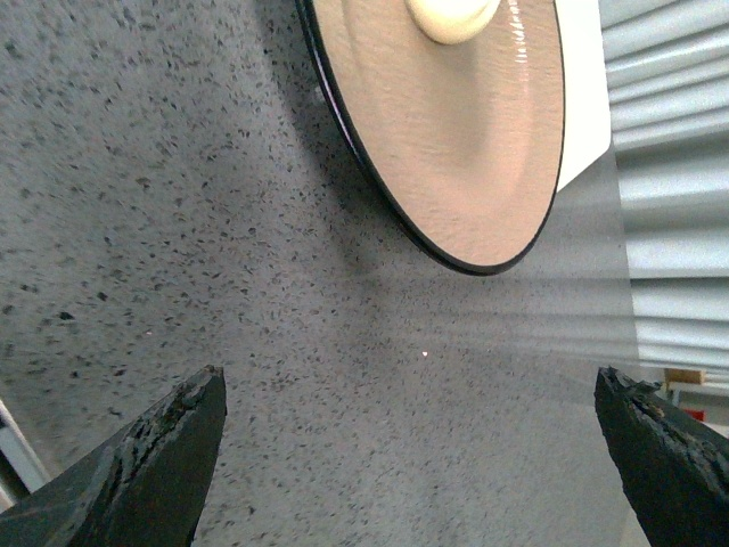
Operator: What's the range from the camera to the surface at (383, 441) (mm)? Answer in JSON.
Robot: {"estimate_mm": 220}
Operator: how far between the surface at (284, 283) and the surface at (381, 380)
[mm] Answer in JSON.
Robot: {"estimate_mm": 75}
Operator: Tell me how far into the scene the surface at (223, 406) sits, measured from the camera. [mm] Answer in JSON.
Robot: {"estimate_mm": 99}
Operator: The surface at (284, 283) — depth (mm)? Answer in JSON.
Robot: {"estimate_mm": 177}
Operator: How far is the surface at (381, 380) from where the picture was taken (mm)? Answer in JSON.
Robot: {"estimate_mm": 220}
Operator: Find the distance between the surface at (93, 160) and the camera. [mm] Answer in JSON.
Robot: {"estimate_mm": 128}
Operator: Between the surface at (619, 186) and the surface at (383, 441), what's the distance (mm)? Answer in JSON.
Robot: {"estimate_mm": 553}
